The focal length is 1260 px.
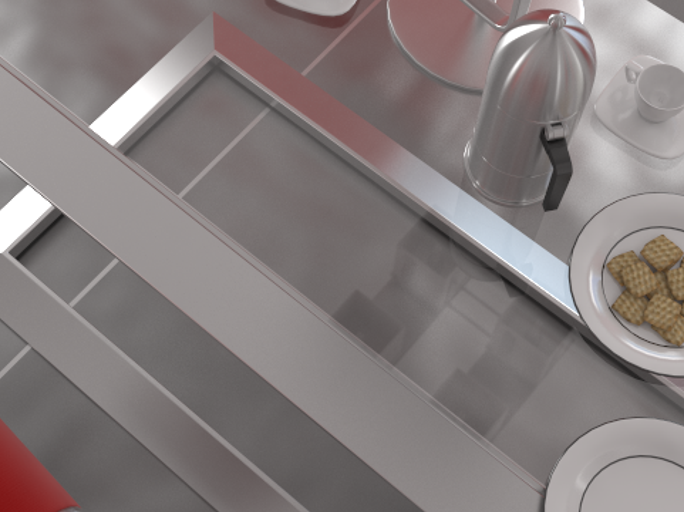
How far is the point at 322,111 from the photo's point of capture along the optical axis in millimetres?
1469

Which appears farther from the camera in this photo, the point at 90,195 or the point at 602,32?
the point at 602,32

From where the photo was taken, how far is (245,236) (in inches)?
55.1

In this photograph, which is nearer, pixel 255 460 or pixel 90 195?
pixel 90 195

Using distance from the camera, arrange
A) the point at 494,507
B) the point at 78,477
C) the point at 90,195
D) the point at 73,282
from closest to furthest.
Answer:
the point at 494,507 → the point at 90,195 → the point at 78,477 → the point at 73,282

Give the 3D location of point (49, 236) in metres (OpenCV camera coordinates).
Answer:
(-0.59, -0.04, 2.49)

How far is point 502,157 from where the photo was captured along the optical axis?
1341mm

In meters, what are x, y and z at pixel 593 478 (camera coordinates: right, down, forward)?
(0.25, 0.22, 1.29)

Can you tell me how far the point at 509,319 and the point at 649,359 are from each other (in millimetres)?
148

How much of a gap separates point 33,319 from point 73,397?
0.17 m

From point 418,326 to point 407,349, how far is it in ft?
0.10

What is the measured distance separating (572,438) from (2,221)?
150 cm

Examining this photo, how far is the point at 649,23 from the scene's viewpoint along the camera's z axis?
1.53 metres

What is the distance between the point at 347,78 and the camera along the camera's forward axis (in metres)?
1.49

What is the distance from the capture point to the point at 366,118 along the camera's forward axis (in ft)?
4.82

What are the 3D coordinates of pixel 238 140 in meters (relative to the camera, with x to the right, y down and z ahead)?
(-0.12, -0.13, 1.45)

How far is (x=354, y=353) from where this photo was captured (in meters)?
1.35

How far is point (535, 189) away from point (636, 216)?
12 cm

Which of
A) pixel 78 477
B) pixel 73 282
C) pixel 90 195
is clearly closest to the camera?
pixel 90 195

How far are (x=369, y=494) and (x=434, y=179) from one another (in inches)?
39.6

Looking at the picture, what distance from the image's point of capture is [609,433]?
1303 mm

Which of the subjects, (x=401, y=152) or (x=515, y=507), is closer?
(x=515, y=507)

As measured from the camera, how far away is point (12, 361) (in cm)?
238
